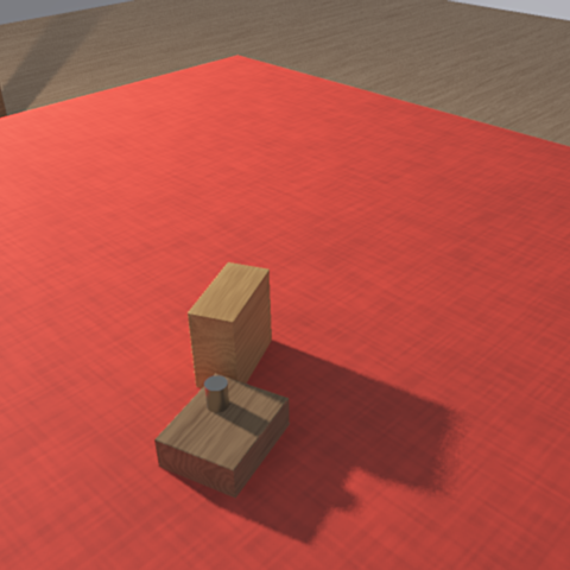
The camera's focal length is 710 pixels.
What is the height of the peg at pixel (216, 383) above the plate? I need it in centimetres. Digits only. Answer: 2
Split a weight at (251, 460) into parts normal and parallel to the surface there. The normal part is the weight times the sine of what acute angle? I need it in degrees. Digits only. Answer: 1
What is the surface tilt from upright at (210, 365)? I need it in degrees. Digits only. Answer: 0
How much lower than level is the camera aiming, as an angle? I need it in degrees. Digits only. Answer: 33
